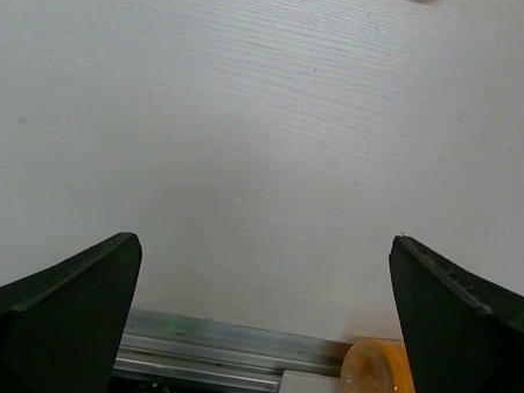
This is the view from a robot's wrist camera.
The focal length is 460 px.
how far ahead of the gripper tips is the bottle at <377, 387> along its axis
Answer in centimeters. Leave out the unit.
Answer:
1.8
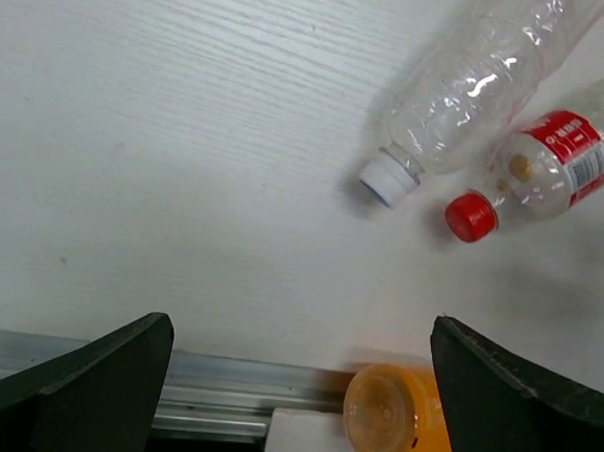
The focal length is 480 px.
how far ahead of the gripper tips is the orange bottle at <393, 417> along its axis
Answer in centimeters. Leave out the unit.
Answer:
3.0
